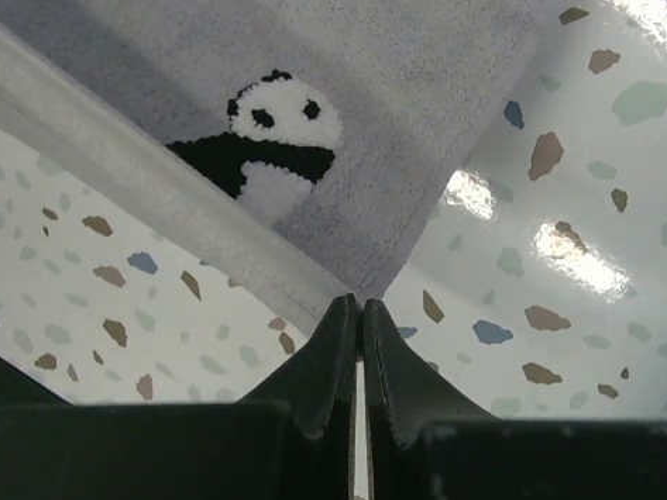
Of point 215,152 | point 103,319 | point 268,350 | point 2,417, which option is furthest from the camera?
point 103,319

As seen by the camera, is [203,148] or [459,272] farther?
[459,272]

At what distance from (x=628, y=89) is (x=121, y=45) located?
19.5 cm

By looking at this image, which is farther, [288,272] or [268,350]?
[268,350]

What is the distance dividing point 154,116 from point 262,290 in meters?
0.084

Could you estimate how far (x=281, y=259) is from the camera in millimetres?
164

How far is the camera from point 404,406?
7.9 cm

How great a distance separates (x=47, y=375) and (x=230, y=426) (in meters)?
0.397

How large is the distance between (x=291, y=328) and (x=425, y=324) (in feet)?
0.240

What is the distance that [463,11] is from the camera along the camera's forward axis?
0.203 meters

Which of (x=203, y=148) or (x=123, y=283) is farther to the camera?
(x=123, y=283)

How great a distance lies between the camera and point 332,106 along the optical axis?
0.209m

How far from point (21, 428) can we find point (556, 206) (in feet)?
0.749

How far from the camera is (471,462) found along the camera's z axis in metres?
0.032

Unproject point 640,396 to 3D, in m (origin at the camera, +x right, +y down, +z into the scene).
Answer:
(0.145, 0.069, 0.252)

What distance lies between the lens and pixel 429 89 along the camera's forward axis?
0.683ft

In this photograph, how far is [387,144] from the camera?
0.678 feet

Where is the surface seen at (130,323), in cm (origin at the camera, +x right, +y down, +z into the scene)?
(-12.0, 4.3, 33.5)

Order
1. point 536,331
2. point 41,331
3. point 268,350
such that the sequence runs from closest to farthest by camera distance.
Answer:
point 536,331 < point 268,350 < point 41,331

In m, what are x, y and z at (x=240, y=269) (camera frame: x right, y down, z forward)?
(-0.029, 0.006, 0.176)

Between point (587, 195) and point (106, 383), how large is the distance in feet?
1.006

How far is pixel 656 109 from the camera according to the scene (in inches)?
8.02

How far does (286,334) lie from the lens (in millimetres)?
302
